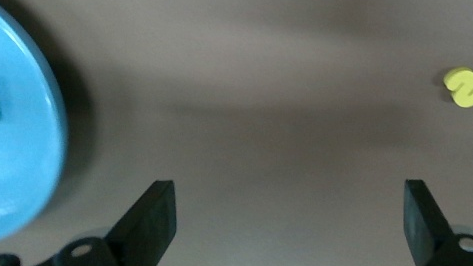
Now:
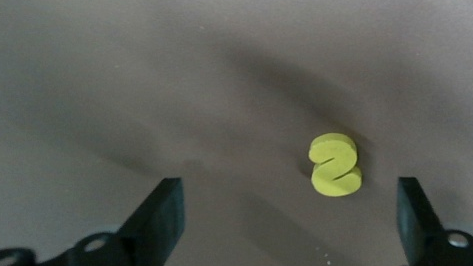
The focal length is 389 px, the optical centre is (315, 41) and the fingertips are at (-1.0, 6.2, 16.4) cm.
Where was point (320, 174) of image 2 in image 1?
[458, 95]
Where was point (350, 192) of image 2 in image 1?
out of view
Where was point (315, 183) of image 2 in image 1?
[457, 102]
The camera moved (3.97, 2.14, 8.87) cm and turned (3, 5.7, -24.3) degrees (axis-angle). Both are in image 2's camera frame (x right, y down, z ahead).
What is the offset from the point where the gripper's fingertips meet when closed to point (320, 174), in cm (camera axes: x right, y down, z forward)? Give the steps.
Same point in image 1: (458, 95)
Lens distortion: small
With the camera's turn undone = (458, 95) rotated by (-3, -5.7, 24.3) degrees = (380, 159)
Parallax in x = 380 - 320 = 60 px
Pixels from centre = 380 - 315 = 65 px
Depth = (focal length * move right - pixels from centre * move ahead) / parallax = (389 * 3.97 - 65 * 8.87) / 60 = (1544.33 - 576.55) / 60 = 967.78 / 60 = 16.1 cm
Right of the camera = (x - centre x) * depth / focal length = (320 - 315) * 16.1 / 389 = 0.2 cm
Down from the camera = (y - centre y) * depth / focal length = (174 - 41) * 16.1 / 389 = 5.5 cm
Offset = (right, down, depth) - fingertips = (0.2, 5.5, 16.1) - (-1.0, 6.2, 16.4) = (1.2, -0.7, -0.3) cm
Between the fingers? yes
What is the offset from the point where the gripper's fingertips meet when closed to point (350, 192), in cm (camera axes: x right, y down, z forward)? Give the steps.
Same point in image 1: out of view, so can't triangulate
Depth ~ 15.8 cm
Right of the camera = (x - centre x) * depth / focal length = (350 - 315) * 15.8 / 389 = 1.4 cm
Down from the camera = (y - centre y) * depth / focal length = (192 - 41) * 15.8 / 389 = 6.1 cm
Offset = (right, down, depth) - fingertips = (1.4, 6.1, 15.8) - (-1.0, 6.2, 16.4) = (2.4, -0.1, -0.6) cm
Between the fingers? maybe
